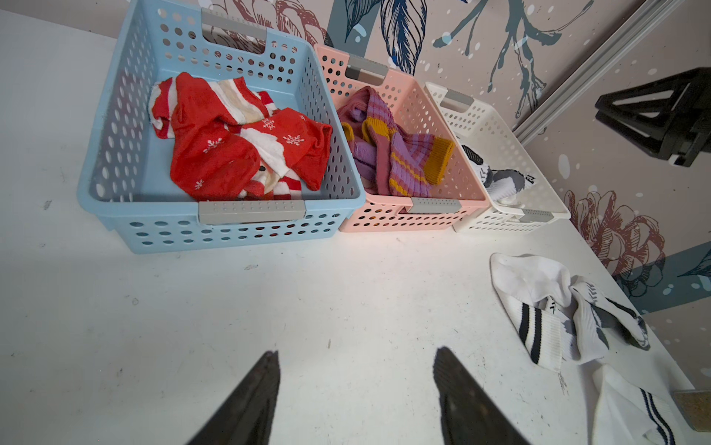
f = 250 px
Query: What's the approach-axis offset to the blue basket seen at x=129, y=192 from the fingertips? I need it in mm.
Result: 144 millimetres
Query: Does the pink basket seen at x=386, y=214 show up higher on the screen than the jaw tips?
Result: Yep
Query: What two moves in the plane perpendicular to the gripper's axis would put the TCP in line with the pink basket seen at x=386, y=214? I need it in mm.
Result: Right: 40 millimetres / down: 46 millimetres
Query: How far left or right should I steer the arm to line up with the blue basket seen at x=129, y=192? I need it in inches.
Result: Left: 7.8 inches
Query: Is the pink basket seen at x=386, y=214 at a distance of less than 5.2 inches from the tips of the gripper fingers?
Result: Nope
